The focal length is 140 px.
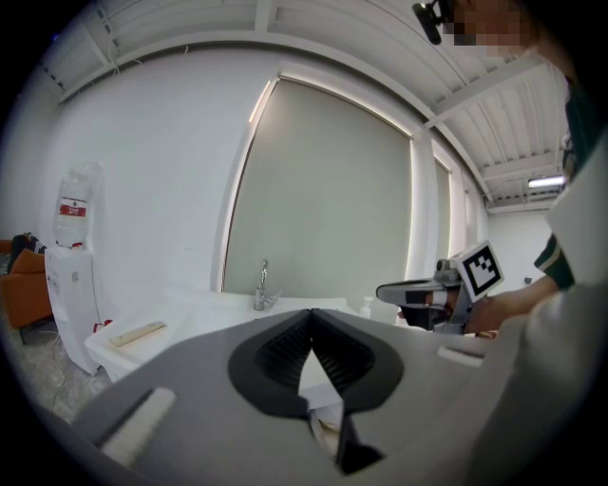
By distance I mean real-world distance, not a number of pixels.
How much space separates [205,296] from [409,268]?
5.227 ft

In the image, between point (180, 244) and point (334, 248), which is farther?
point (334, 248)

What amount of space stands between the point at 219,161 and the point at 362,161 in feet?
3.37

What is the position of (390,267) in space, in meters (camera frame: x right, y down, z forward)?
(0.736, 0.216, 1.139)

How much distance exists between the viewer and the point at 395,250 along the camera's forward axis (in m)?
1.15

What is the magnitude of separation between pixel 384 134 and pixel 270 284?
5.578 ft

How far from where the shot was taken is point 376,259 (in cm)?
108.6

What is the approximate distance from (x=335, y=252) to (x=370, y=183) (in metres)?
0.64

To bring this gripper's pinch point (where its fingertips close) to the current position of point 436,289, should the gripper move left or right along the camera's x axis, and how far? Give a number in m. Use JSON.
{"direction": "right", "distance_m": 0.173}

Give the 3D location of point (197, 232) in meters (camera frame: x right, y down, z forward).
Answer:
(-0.521, -0.050, 0.584)

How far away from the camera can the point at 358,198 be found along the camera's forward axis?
102.6 centimetres

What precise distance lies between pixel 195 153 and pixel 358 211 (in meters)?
1.10

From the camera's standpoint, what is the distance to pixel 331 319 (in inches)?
3.52

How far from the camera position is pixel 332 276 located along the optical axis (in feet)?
3.18

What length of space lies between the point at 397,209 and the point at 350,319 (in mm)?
1378

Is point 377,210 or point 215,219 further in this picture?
point 377,210

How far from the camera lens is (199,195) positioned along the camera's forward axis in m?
0.58

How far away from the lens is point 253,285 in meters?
0.82

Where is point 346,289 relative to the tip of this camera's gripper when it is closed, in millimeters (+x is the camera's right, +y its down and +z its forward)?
(283, 290, 896)

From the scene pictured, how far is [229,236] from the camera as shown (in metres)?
0.78

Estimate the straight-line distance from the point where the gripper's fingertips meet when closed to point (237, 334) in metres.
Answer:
0.06

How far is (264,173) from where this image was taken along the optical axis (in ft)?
2.71

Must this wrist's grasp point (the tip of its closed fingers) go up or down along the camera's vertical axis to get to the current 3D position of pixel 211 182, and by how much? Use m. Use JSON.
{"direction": "up", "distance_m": 0.348}

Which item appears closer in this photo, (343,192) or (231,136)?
(231,136)

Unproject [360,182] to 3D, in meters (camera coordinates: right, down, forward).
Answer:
(0.419, -0.468, 1.031)

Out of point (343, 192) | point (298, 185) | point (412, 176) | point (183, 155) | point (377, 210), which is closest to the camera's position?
point (183, 155)

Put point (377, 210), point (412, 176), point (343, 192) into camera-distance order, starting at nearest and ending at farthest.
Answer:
point (343, 192) → point (377, 210) → point (412, 176)
